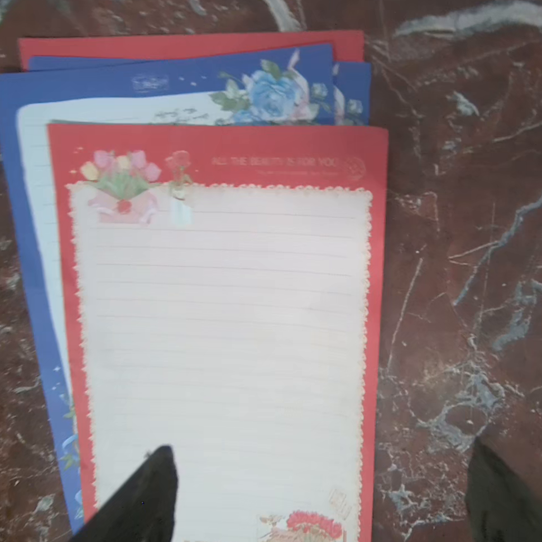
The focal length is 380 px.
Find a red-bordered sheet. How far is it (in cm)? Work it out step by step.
Pixel: (222, 229)
Opposite edges: (69, 353), (377, 358)
Size in pixels = sqrt((377 - 69)^2 + (358 - 353)^2) = 308 px
Real size: about 16.9 cm
Depth = focal length * real size / size in pixels = 380 * 16.9 / 308 = 20.9 cm
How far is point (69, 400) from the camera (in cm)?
21.5
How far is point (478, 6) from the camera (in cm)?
17.0
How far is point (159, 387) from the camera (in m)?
0.211
